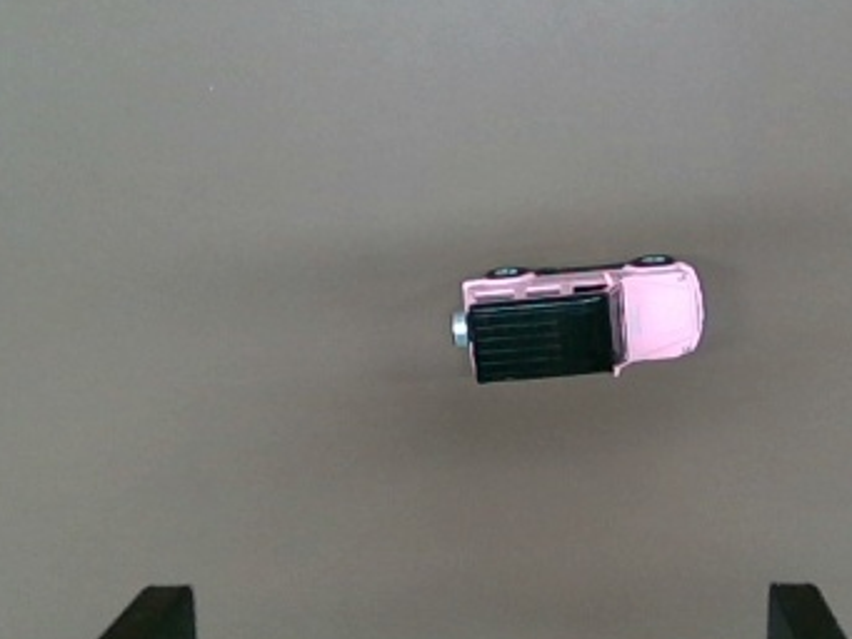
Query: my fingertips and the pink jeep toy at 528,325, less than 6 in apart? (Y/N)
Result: N.
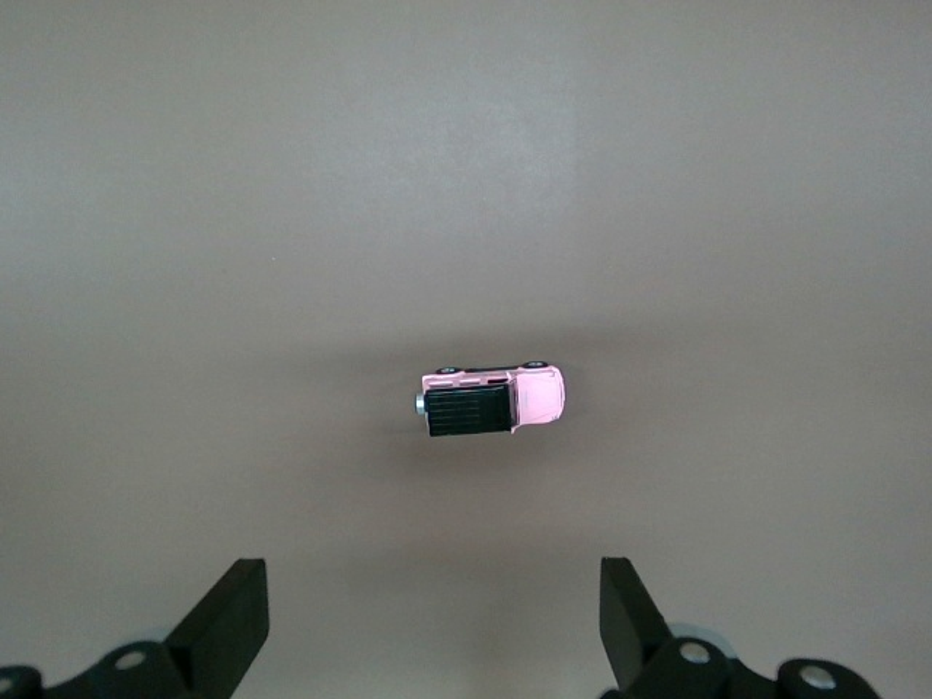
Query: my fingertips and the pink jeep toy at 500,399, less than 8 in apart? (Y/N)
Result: N.
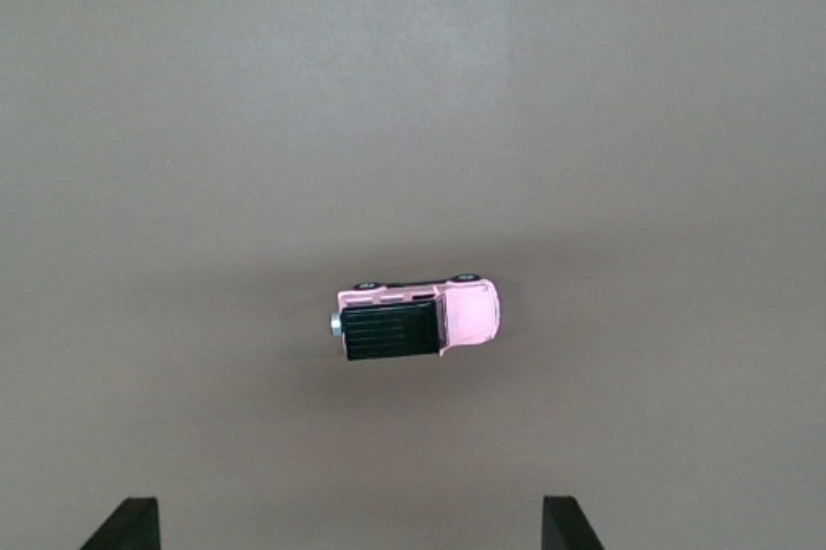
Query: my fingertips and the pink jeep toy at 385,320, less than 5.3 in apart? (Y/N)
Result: N.
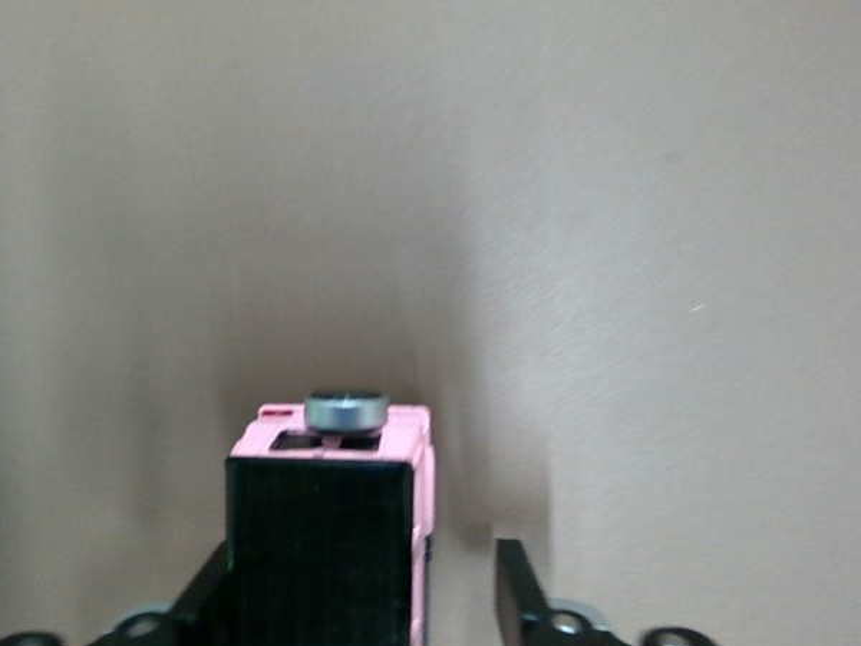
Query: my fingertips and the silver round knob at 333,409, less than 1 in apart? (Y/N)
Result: N.
